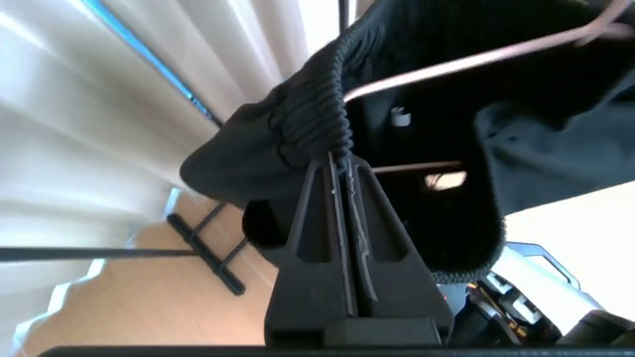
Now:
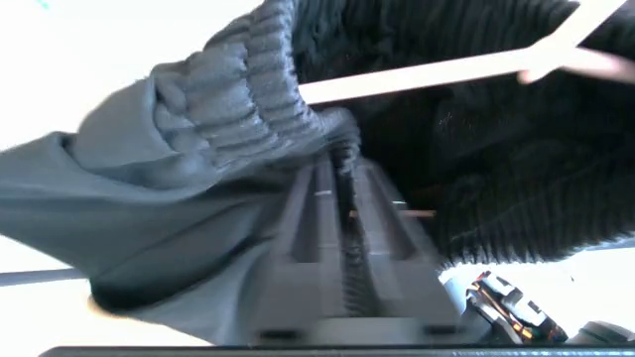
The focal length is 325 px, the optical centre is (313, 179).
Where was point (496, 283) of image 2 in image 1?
[494, 282]
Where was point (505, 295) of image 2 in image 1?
[502, 293]
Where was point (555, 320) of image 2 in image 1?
[549, 319]
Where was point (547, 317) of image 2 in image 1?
[542, 316]
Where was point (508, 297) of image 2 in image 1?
[505, 297]
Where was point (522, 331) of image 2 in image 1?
[517, 330]
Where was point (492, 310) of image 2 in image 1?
[490, 308]
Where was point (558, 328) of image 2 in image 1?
[552, 328]
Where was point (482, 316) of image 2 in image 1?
[480, 313]
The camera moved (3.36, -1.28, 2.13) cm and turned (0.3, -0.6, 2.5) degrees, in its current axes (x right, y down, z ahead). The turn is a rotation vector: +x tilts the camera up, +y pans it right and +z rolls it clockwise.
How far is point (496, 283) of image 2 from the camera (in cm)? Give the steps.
In image 1: (494, 282)
Lens distortion: small
Corrected for the turn = (494, 282) rotated by (-0.3, 0.6, -2.5) degrees = (503, 276)
Shift in x = 503 - 496 = 7 px, too small to triangulate
Depth: about 88.6 cm
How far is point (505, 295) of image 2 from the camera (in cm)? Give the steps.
In image 1: (502, 293)
Lens distortion: small
Corrected for the turn = (502, 293) rotated by (-0.3, 0.6, -2.5) degrees = (512, 287)
Shift in y = 287 - 295 = -8 px, too small to triangulate
Depth: about 87.4 cm
